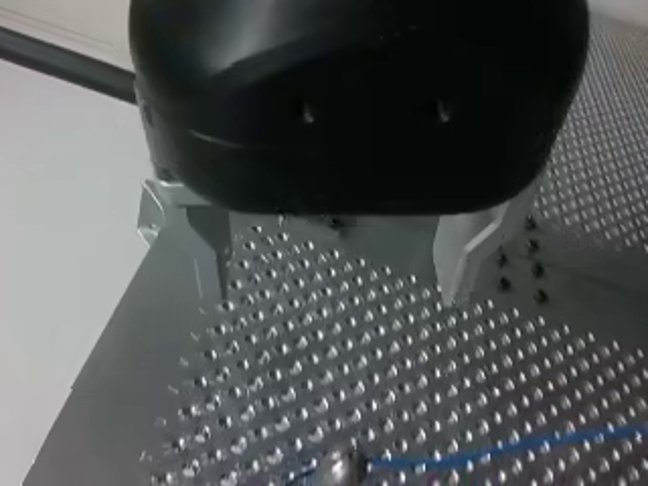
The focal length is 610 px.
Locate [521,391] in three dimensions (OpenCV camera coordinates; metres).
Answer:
(0.129, 0.098, 0.410)

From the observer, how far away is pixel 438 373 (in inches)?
15.79

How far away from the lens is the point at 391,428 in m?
0.361

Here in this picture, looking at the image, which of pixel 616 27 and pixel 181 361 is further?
pixel 616 27

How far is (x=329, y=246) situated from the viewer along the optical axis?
455mm

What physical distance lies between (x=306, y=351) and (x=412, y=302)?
0.097 meters

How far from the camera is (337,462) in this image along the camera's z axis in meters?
0.162

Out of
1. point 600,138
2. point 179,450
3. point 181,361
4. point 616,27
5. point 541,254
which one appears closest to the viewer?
point 179,450

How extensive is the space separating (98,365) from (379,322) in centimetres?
18.3

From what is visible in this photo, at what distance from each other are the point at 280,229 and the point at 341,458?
0.299 meters

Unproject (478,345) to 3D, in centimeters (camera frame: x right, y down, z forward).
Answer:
(10.6, 7.0, 42.8)

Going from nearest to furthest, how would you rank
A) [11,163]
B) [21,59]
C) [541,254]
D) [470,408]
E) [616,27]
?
[470,408] < [11,163] < [541,254] < [21,59] < [616,27]

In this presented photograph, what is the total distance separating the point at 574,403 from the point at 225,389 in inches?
9.21

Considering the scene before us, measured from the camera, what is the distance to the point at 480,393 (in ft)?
1.306

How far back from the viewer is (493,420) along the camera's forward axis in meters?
0.388

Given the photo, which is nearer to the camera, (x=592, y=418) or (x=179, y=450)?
(x=179, y=450)

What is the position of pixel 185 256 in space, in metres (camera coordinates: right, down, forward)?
(-0.093, 0.009, 0.406)

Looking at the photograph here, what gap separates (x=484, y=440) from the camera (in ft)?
1.223

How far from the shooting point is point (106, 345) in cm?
34.1

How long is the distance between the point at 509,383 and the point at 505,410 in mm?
22

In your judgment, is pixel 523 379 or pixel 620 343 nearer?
pixel 523 379

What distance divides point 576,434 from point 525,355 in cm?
6.0

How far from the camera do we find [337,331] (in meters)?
0.403
